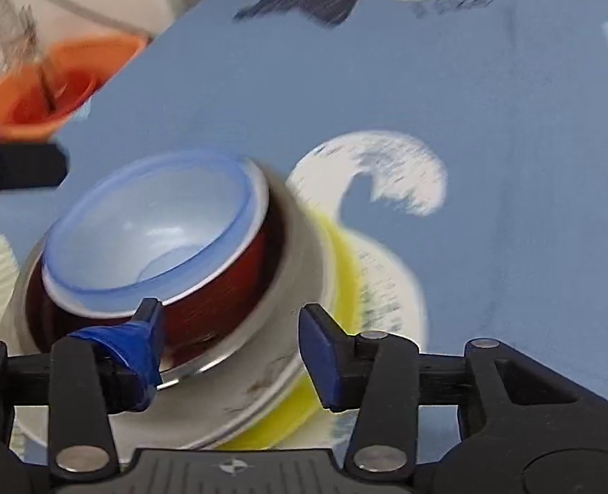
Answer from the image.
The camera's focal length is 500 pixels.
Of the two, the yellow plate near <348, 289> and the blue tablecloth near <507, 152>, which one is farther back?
blue tablecloth
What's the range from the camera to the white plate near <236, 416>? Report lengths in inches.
7.3
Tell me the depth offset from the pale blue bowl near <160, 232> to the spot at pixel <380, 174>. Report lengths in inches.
3.6
